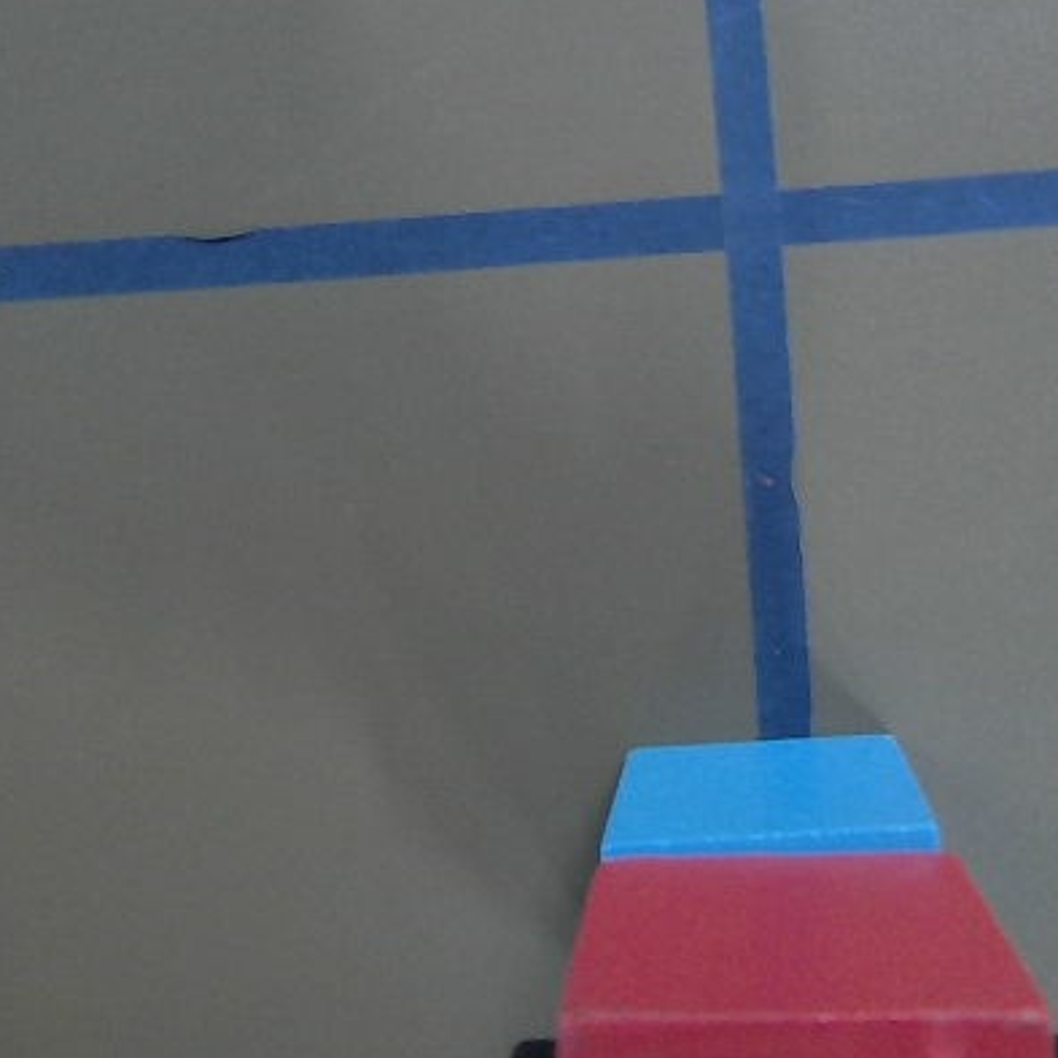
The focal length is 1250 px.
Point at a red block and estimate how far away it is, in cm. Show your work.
Location: (854, 957)
Edge pixels: (574, 958), (1018, 958)
Span in pixels = 1018 − 574 = 444 px
True span ≈ 5.0 cm
Distance = focal length × true span / span in pixels = 1250 × 5.0 / 444 = 14.1 cm
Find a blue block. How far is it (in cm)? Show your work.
Location: (825, 792)
Edge pixels: (613, 799), (920, 793)
Span in pixels = √((920 − 613)² + (799 − 793)²) = 307 px
True span ≈ 4.7 cm
Distance = focal length × true span / span in pixels = 1250 × 4.7 / 307 = 19.1 cm
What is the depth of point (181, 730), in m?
0.226
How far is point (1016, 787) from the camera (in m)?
0.223
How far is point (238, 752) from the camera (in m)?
0.226
